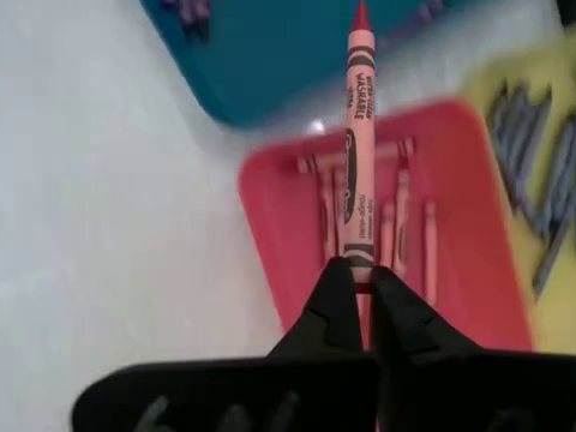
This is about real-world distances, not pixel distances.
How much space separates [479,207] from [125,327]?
0.227 metres

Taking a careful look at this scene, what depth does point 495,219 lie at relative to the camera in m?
0.209

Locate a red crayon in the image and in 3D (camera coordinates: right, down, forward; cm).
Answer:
(354, 132), at (1.9, -2.4, 11.0)

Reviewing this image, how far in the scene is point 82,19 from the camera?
260mm

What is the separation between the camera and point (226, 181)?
26.0 centimetres

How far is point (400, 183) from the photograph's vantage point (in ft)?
0.825

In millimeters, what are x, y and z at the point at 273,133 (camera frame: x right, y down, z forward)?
(-9, -55, 263)

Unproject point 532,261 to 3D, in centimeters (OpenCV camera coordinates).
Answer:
(17.2, 3.2, 25.9)

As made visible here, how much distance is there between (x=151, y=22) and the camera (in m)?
0.262

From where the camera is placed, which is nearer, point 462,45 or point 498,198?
point 498,198

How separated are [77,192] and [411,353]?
0.811ft

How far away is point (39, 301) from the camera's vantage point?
0.818 ft

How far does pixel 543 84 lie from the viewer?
0.835ft

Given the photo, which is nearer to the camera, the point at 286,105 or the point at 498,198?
the point at 498,198

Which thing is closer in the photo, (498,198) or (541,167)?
(498,198)

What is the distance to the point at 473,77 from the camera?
0.269 metres

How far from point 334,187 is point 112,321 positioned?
0.161m

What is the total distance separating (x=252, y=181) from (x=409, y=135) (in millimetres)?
104
